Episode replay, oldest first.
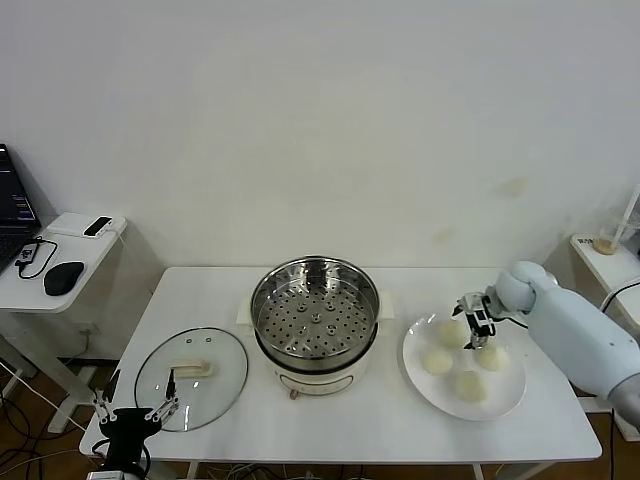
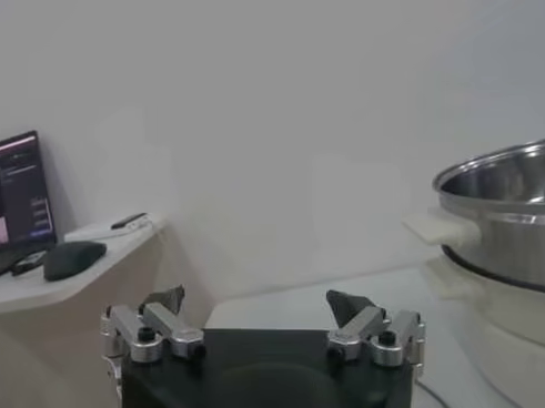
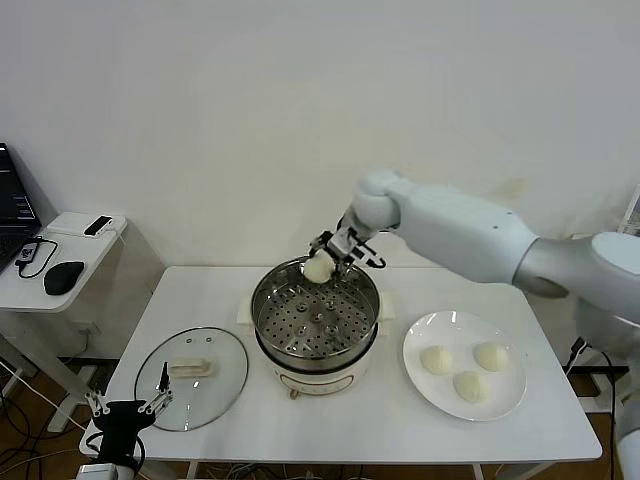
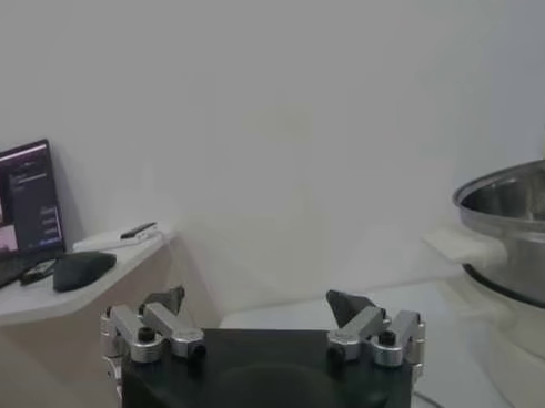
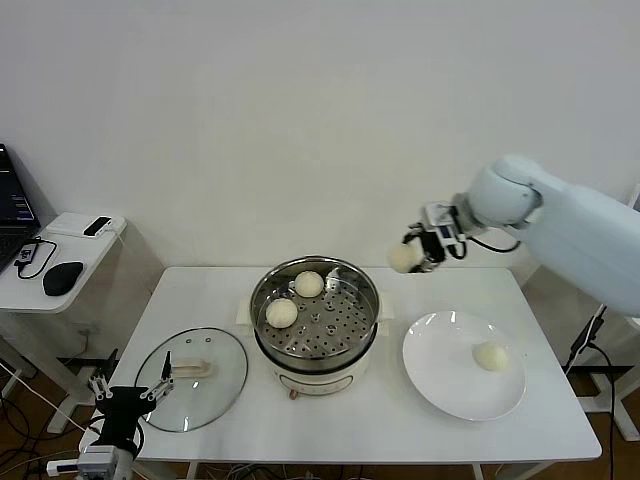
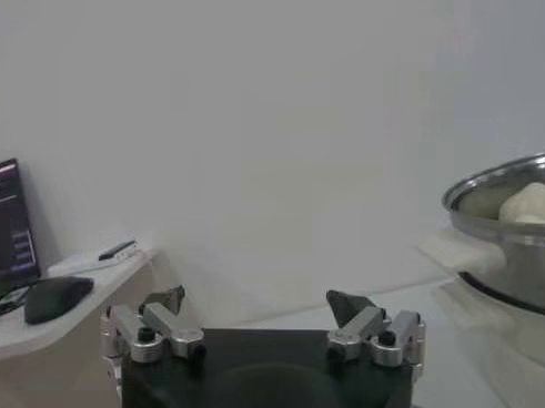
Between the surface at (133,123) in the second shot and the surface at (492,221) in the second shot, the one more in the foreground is the surface at (492,221) in the second shot.
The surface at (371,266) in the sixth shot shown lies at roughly 0.690 m from the camera.
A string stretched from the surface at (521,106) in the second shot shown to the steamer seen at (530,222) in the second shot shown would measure 0.441 m.
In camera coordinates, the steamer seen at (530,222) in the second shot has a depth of 0.302 m.
